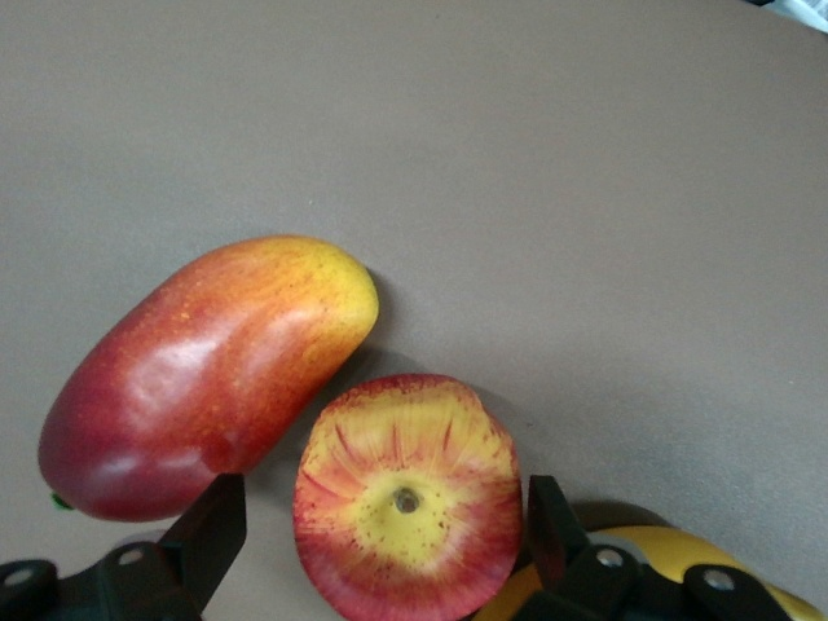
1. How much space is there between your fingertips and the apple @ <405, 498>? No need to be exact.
4 centimeters
